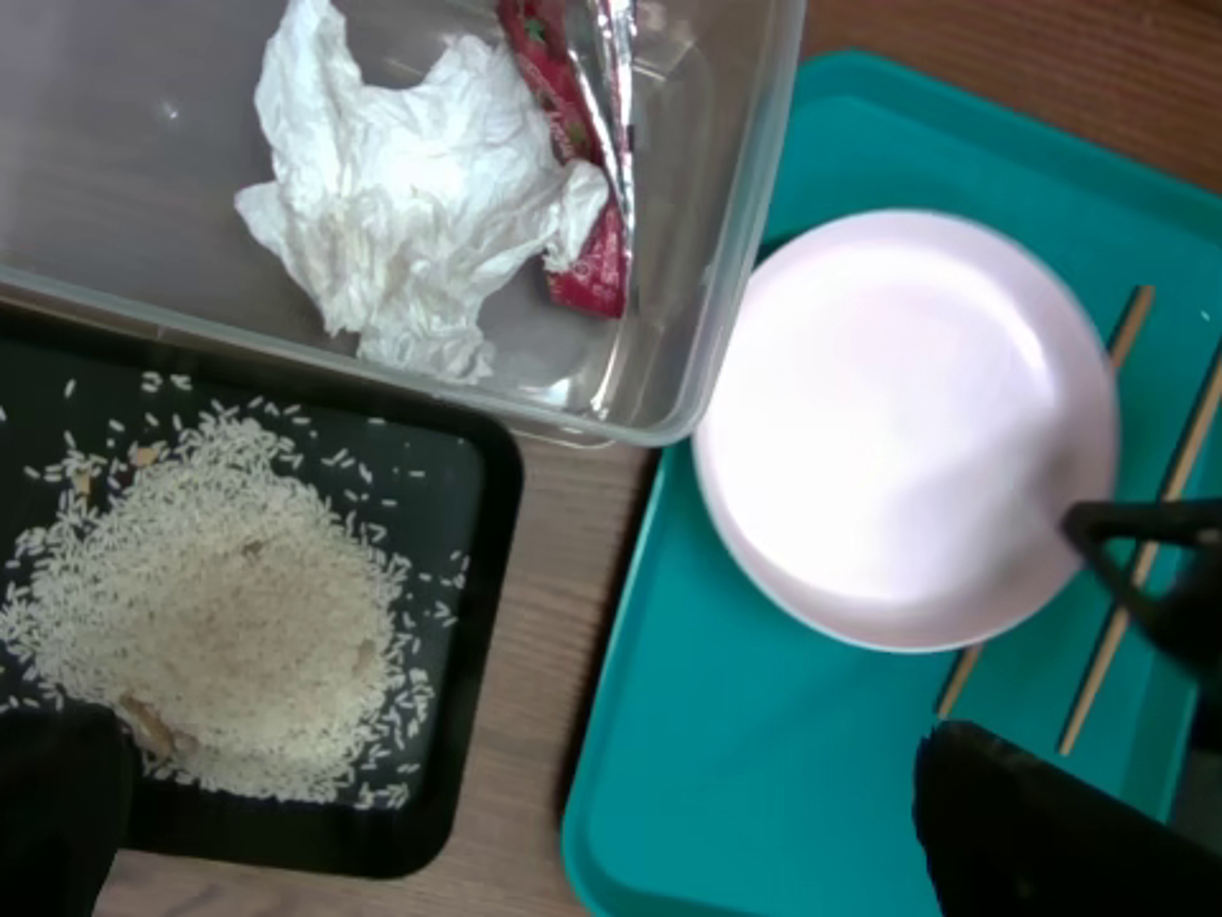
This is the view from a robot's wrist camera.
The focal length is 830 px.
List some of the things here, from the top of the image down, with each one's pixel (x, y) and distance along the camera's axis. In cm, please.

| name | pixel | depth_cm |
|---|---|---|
| crumpled white tissue | [398, 215] | 32.5 |
| red wrapper | [607, 238] | 32.5 |
| wooden chopstick | [1139, 309] | 41.9 |

